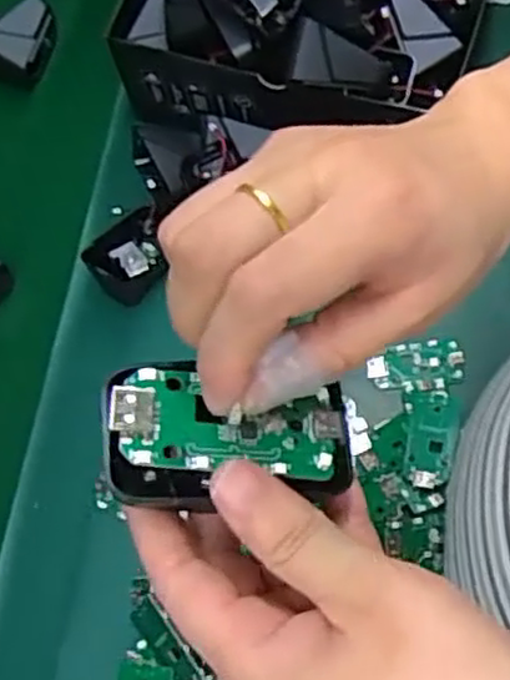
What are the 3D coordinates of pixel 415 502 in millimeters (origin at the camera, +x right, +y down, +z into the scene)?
(101, 102, 518)

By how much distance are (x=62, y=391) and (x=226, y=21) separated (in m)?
0.265

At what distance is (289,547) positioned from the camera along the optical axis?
215 mm

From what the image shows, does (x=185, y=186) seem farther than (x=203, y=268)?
Yes

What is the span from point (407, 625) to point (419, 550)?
12.49 inches

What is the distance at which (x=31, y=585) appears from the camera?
0.541 m

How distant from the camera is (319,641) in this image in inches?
7.83

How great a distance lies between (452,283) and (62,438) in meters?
0.391

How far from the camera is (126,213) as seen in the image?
0.602 meters

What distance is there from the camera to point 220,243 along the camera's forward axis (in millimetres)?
210

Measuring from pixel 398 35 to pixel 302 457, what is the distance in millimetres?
415

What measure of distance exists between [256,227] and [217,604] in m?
0.097

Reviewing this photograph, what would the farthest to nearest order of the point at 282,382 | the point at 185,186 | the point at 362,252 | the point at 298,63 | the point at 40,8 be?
the point at 40,8 → the point at 185,186 → the point at 298,63 → the point at 282,382 → the point at 362,252

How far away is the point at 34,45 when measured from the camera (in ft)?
2.248

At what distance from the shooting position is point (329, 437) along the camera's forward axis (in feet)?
0.798

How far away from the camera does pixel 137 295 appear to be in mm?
601

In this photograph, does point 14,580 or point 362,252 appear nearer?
point 362,252

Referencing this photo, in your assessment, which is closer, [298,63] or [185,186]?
[298,63]

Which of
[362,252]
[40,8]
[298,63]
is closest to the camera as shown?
[362,252]

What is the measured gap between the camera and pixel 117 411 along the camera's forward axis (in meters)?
0.232

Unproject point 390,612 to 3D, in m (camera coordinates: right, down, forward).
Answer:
(0.032, 0.064, 0.195)

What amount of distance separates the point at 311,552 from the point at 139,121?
1.639 feet

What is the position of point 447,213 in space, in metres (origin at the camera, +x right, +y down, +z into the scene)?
(0.051, -0.034, 0.221)
